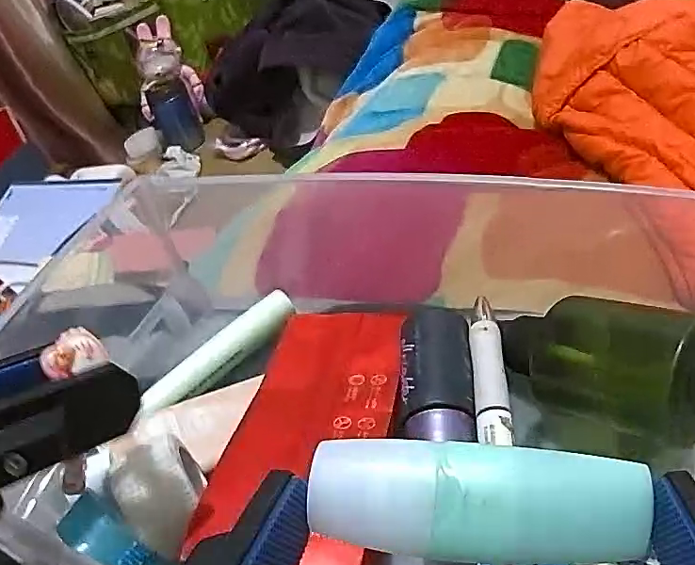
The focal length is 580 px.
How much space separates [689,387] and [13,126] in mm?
1219

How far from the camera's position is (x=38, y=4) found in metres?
1.590

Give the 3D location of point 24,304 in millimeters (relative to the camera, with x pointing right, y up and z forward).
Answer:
(-129, -5, 205)

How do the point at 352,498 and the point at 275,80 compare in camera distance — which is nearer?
the point at 352,498

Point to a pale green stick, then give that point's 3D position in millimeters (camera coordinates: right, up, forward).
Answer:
[223, 360], at (-53, -32, 242)

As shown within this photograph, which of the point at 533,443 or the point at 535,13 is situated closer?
the point at 533,443

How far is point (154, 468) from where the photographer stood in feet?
0.550

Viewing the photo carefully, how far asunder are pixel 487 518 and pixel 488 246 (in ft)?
0.383

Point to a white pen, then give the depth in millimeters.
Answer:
(491, 390), 182 millimeters

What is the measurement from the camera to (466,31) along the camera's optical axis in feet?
2.184

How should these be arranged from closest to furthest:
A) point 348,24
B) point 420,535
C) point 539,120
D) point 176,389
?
point 420,535 < point 176,389 < point 539,120 < point 348,24

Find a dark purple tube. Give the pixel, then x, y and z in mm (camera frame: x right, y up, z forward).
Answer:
(437, 385), at (29, -34, 186)

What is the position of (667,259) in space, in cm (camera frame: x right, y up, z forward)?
(10.5, 0.9, 17.3)

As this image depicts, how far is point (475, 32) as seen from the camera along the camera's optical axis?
66.0cm

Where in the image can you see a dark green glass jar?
(628, 364)

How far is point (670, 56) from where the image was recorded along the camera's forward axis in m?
0.401

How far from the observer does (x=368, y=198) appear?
0.694 ft

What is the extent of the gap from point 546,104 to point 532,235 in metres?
0.353

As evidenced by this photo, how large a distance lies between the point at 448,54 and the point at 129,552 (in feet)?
2.079

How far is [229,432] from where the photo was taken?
20.2cm

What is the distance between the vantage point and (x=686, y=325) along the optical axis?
0.142 m

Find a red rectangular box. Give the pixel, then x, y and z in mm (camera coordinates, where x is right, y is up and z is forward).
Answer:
(325, 397), at (-8, -41, 205)
